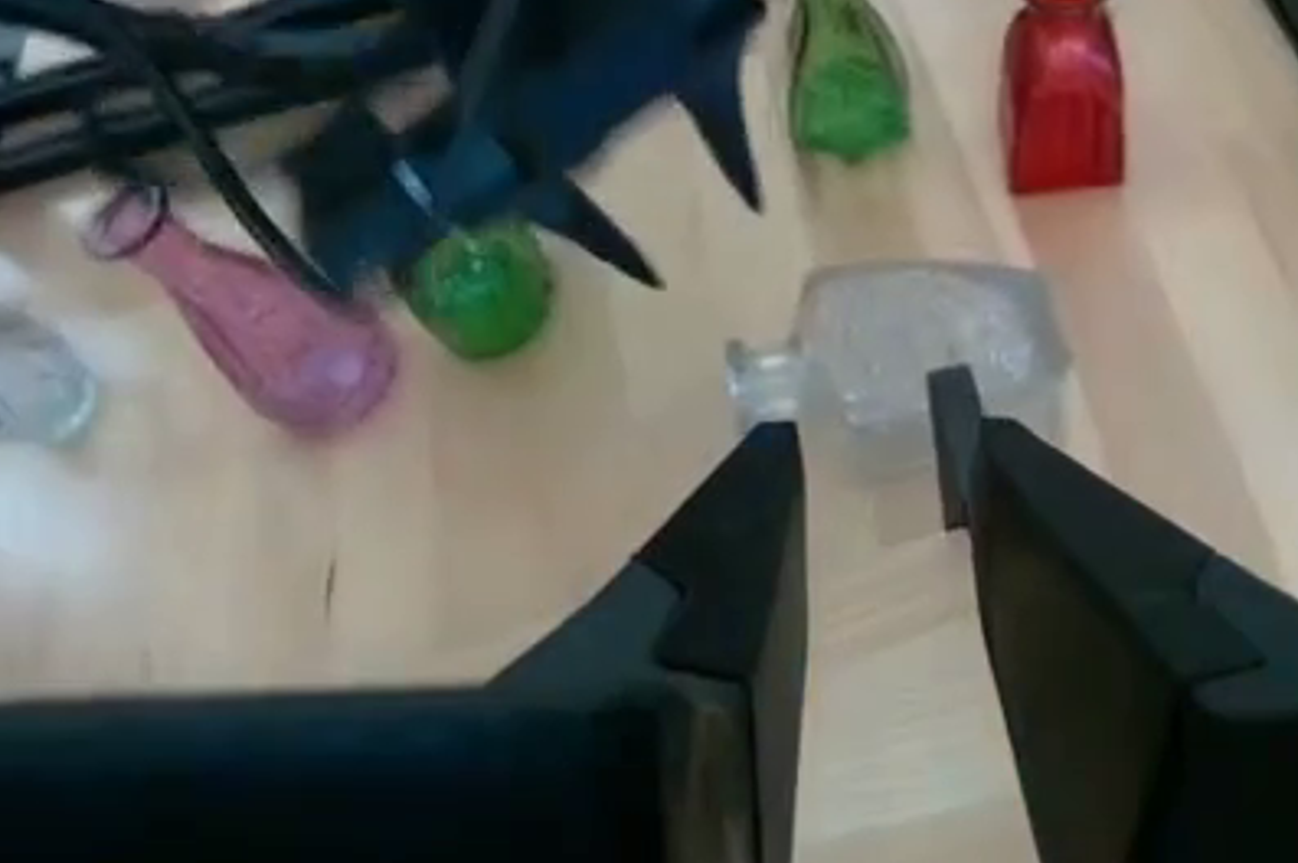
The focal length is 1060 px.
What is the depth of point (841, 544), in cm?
42.4
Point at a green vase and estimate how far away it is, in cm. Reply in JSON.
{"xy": [478, 286], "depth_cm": 47.1}
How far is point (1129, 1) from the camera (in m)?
0.526
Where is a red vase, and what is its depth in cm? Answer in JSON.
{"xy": [1067, 145], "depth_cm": 45.8}
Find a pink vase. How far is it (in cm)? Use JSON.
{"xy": [302, 354], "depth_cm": 46.5}
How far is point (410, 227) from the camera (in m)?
0.296
